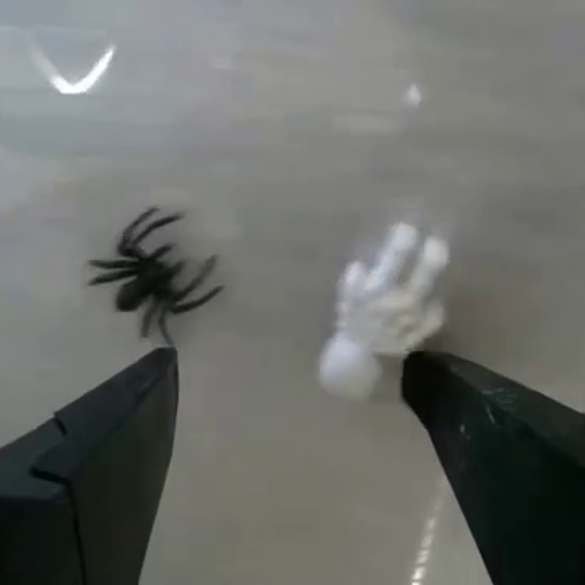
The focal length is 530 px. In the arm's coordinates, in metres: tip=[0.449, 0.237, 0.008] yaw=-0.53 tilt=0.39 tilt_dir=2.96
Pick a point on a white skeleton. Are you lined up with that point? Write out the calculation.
White skeleton: at (389, 311)
Going straight down, the gripper lands at: (320, 377)
Error right in the picture ≈ 0.012 m
Error up in the picture ≈ 0.019 m
Picture right, in the arm's axes = (cos(yaw), sin(yaw)) = (cos(-0.53), sin(-0.53)) = (0.863, -0.506)
Picture up, in the arm's axes = (-sin(yaw), cos(yaw)) = (0.506, 0.863)
Move = error right × picture right + error up × picture up = 0.012 × (0.863, -0.506) + 0.019 × (0.506, 0.863) = (0.020, 0.010) m
Target = tip + move = (0.449, 0.237) + (0.020, 0.010) = (0.469, 0.247) m
Distance to move = √(0.020² + 0.010²) = 0.022 m
Lined up (within 0.02 m)? 0.022 ≥ 0.02, so no
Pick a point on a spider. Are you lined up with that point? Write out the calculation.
Spider: at (150, 290)
Going straight down, the gripper lands at: (320, 377)
Error right in the picture ≈ -0.042 m
Error up in the picture ≈ 0.012 m
Picture right, in the arm's axes = (cos(yaw), sin(yaw)) = (cos(-0.53), sin(-0.53)) = (0.863, -0.506)
Picture up, in the arm's axes = (-sin(yaw), cos(yaw)) = (0.506, 0.863)
Move = error right × picture right + error up × picture up = -0.042 × (0.863, -0.506) + 0.012 × (0.506, 0.863) = (-0.030, 0.032) m
Target = tip + move = (0.449, 0.237) + (-0.030, 0.032) = (0.419, 0.269) m
Distance to move = √((-0.030)² + 0.032²) = 0.044 m
Lined up (within 0.02 m)? 0.044 ≥ 0.02, so no
